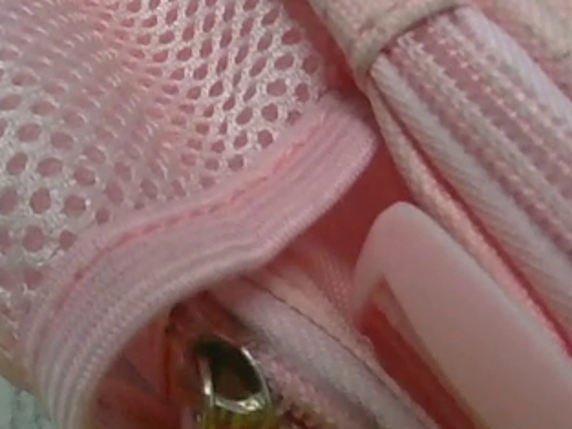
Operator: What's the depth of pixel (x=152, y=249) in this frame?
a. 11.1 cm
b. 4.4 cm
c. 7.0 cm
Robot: c
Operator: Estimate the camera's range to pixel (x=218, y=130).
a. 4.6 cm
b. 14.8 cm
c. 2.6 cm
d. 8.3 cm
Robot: d
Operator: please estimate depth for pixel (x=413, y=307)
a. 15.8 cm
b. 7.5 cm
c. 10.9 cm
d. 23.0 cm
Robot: b
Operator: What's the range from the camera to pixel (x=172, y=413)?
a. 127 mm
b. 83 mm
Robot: b
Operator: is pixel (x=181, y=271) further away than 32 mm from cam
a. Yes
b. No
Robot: a
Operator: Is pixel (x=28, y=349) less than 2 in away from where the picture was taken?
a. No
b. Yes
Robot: a
